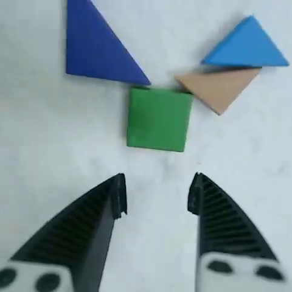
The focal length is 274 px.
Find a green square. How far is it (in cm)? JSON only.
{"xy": [159, 118], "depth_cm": 15.8}
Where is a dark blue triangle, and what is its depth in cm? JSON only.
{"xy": [95, 48], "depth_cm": 14.5}
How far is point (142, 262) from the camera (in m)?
0.20
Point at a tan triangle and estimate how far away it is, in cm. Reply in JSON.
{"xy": [218, 88], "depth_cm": 15.0}
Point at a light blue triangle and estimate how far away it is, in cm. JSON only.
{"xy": [245, 45], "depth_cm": 14.1}
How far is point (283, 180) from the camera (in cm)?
17.7
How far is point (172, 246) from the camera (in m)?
0.20
